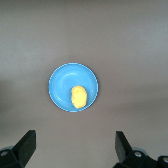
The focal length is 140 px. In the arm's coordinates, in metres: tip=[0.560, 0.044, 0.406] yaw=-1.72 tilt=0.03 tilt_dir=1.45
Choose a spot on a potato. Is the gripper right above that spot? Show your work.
Potato: at (78, 96)
Going straight down, the gripper lands at: (84, 87)
Error right in the image ~ -0.024 m
Error up in the image ~ -0.029 m
Image right, in the arm's axes = (cos(yaw), sin(yaw)) = (cos(-1.72), sin(-1.72)) = (-0.149, -0.989)
Image up, in the arm's axes = (-sin(yaw), cos(yaw)) = (0.989, -0.149)
Move = error right * image right + error up * image up = -0.024 * (-0.149, -0.989) + (-0.029) * (0.989, -0.149) = (-0.025, 0.028) m
New position = tip + move = (0.560, 0.044) + (-0.025, 0.028) = (0.535, 0.072) m
Length of the move = sqrt((-0.025)**2 + 0.028**2) = 0.038 m
Lined up (within 0.02 m)? 0.038 >= 0.02, so no
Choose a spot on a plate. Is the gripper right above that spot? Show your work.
Plate: at (60, 87)
Going straight down, the gripper lands at: (84, 87)
Error right in the image ~ -0.100 m
Error up in the image ~ 0.001 m
Image right, in the arm's axes = (cos(yaw), sin(yaw)) = (cos(-1.72), sin(-1.72)) = (-0.149, -0.989)
Image up, in the arm's axes = (-sin(yaw), cos(yaw)) = (0.989, -0.149)
Move = error right * image right + error up * image up = -0.100 * (-0.149, -0.989) + 0.001 * (0.989, -0.149) = (0.016, 0.099) m
New position = tip + move = (0.560, 0.044) + (0.016, 0.099) = (0.576, 0.143) m
Length of the move = sqrt(0.016**2 + 0.099**2) = 0.100 m
Lined up (within 0.02 m)? 0.100 >= 0.02, so no
